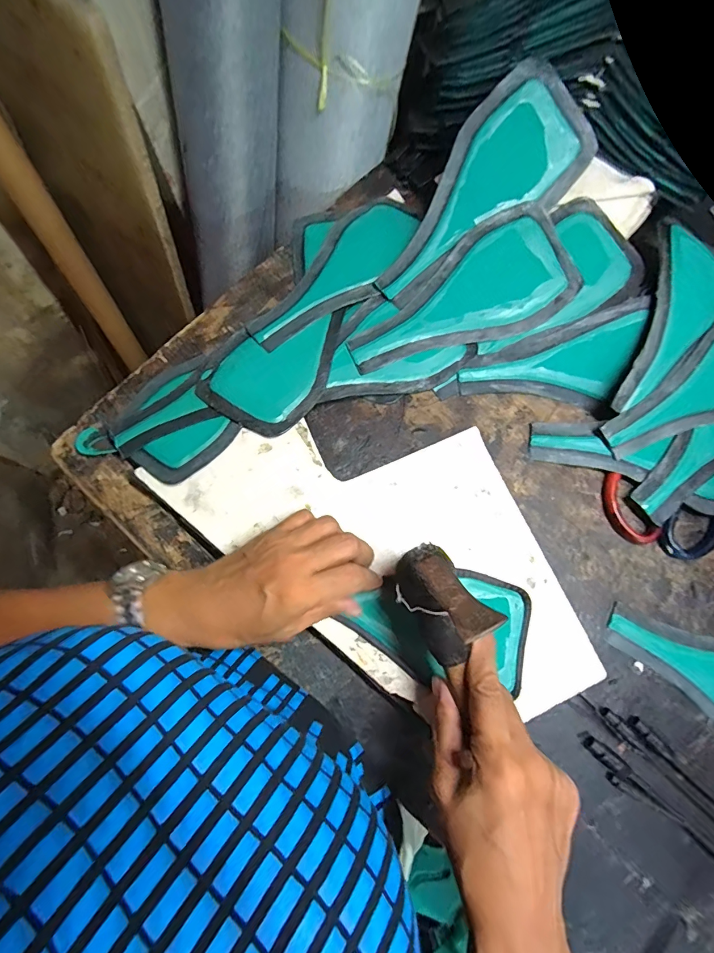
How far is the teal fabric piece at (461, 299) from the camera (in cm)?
38.0
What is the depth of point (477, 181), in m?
0.358
